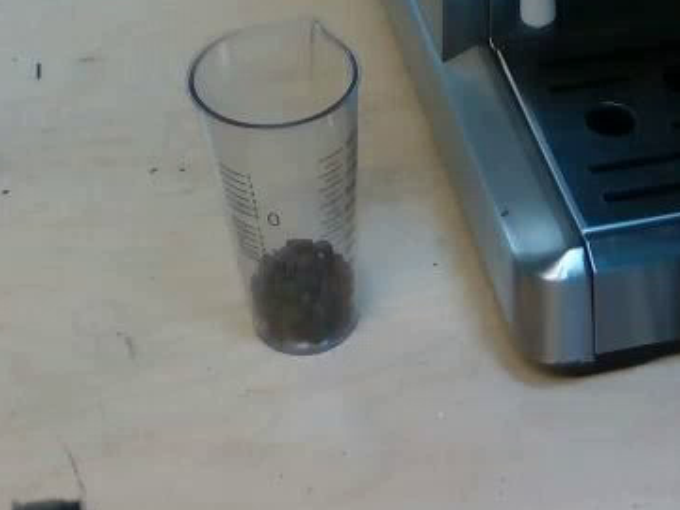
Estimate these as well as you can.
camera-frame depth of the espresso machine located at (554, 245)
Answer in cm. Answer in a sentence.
The range from the camera to the espresso machine located at (554, 245) is 38.1 cm.
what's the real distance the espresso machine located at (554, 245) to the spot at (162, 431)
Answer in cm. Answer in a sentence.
The vector from the espresso machine located at (554, 245) to the spot at (162, 431) has a length of 15.2 cm.
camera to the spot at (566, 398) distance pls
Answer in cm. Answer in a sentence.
Measured from the camera, the spot at (566, 398) is 40.4 cm away.
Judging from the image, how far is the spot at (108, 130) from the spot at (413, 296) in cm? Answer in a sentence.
The straight-line distance between the spot at (108, 130) and the spot at (413, 296) is 16.9 cm.
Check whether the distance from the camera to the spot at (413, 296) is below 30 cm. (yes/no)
no
